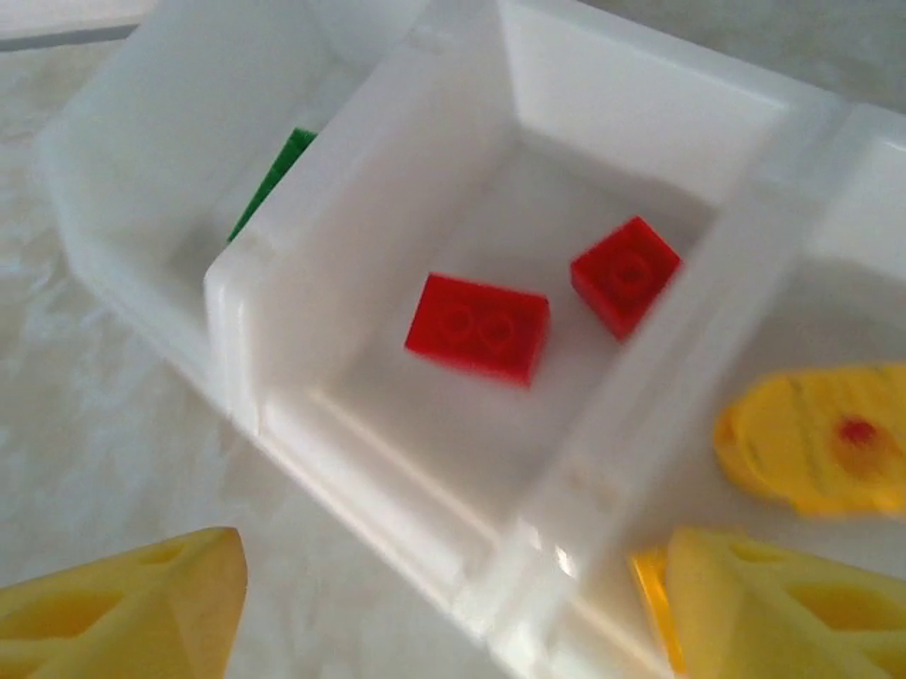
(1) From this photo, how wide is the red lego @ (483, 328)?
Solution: 1.3 inches
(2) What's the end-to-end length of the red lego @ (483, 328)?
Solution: 1.9 inches
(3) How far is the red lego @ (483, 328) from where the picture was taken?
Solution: 8.1 inches
